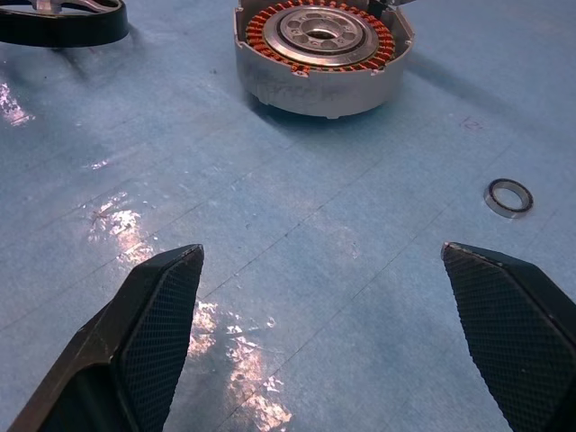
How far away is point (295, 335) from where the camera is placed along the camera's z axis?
0.445 feet

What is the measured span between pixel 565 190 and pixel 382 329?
0.445ft

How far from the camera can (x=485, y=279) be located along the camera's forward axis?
8.3 centimetres

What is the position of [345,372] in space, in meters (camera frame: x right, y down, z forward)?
(0.023, 0.057, 0.129)

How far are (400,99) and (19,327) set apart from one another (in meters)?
0.228

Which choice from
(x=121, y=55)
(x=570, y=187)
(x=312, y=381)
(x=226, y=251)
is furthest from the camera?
(x=121, y=55)

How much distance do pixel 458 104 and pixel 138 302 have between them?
0.226 metres

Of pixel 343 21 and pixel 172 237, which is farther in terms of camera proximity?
pixel 343 21

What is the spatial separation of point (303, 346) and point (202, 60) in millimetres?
190

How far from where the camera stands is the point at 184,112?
20.2 cm

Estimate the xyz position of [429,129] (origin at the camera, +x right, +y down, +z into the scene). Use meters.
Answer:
(0.087, -0.051, 0.208)

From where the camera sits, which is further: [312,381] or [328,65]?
[328,65]

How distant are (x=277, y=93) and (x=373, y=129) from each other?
60 millimetres

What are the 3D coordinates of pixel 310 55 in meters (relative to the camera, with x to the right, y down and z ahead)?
(0.016, -0.089, 0.195)

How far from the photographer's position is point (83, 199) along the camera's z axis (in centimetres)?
16.3

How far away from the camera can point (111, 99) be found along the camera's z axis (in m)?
0.204

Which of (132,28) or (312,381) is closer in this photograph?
(312,381)

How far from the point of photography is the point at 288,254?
15.6cm

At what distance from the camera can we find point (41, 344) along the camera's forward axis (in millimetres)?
126

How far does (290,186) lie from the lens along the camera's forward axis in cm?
17.7

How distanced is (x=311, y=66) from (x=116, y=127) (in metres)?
0.111

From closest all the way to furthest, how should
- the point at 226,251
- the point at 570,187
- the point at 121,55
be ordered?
1. the point at 226,251
2. the point at 570,187
3. the point at 121,55

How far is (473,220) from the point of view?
0.173m
